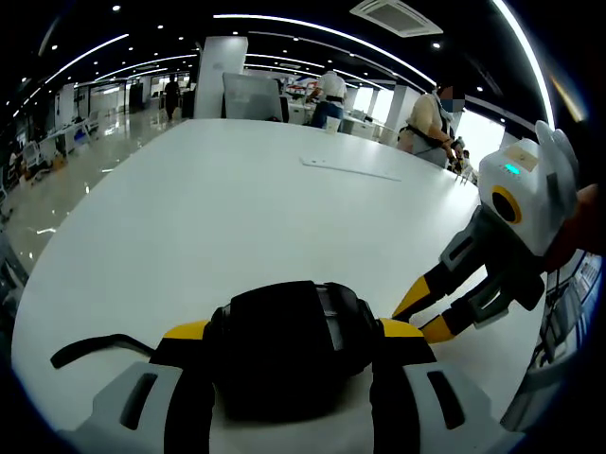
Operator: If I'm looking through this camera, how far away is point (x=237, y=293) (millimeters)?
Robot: That's 165 mm.
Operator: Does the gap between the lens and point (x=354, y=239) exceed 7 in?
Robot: Yes.
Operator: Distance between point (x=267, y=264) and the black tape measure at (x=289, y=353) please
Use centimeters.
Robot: It comes to 13.8 cm.
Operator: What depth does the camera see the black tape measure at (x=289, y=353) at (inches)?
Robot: Roughly 2.6 in.
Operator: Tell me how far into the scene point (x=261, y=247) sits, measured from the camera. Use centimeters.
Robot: Roughly 21.7 cm from the viewpoint.
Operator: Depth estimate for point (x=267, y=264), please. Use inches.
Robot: The depth is 7.9 in.
